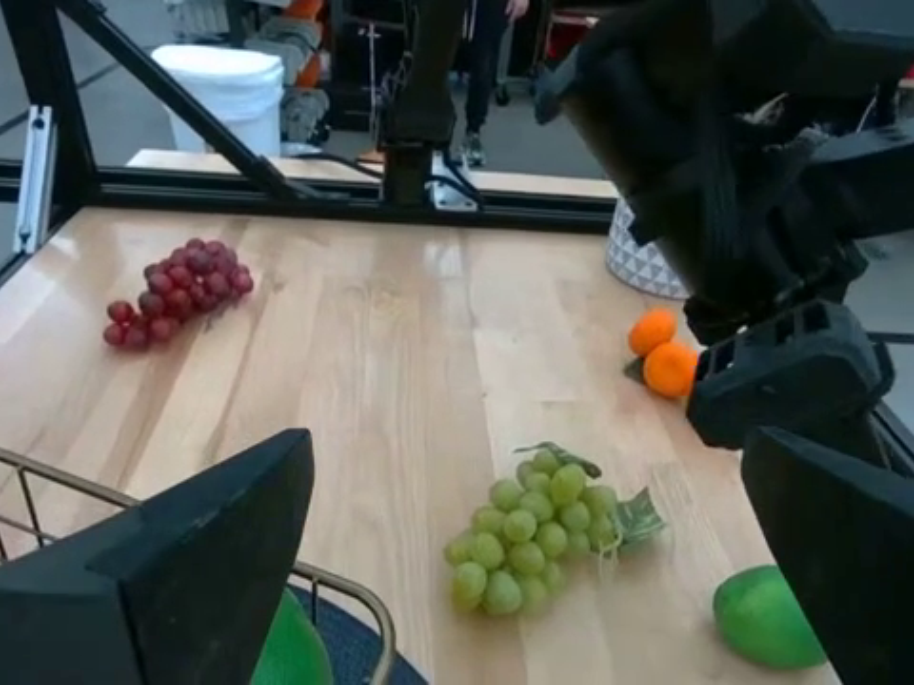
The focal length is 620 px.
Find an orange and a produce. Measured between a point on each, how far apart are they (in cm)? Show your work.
Orange: pixel (652, 332), depth: about 51.5 cm
Produce: pixel (195, 278), depth: about 51.6 cm
Offset across the image: about 38.6 cm
Depth offset = 51.6 - 51.5 = 0.1 cm
Total distance = sqrt(offset across the image^2 + depth offset^2) = sqrt(38.6^2 + 0.1^2) = 38.6 cm
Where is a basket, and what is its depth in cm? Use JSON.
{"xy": [332, 619], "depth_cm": 32.5}
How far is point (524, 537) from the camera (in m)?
0.33
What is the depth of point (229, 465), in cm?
8.7
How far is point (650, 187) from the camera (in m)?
0.24
